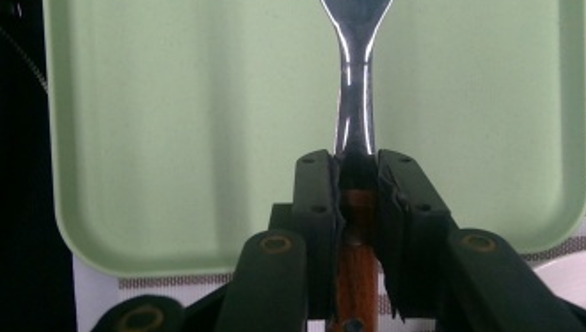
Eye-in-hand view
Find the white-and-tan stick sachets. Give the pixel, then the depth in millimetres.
I can't tell, because I don't see any white-and-tan stick sachets.
How far is the green tray at [164, 105] from where the picture was taken, in millimetres? Reply in plain English.
The camera is separated from the green tray at [164, 105] by 197 mm.
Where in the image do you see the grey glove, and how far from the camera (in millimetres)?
I don't see the grey glove anywhere in the frame.
Is the camera closer to point [425, 238] than to point [233, 16]? Write 1 for yes and 0 for no.
1
Quick sanity check: the wooden handle more than 220 mm out from the camera? Write 1 for yes and 0 for no.
0
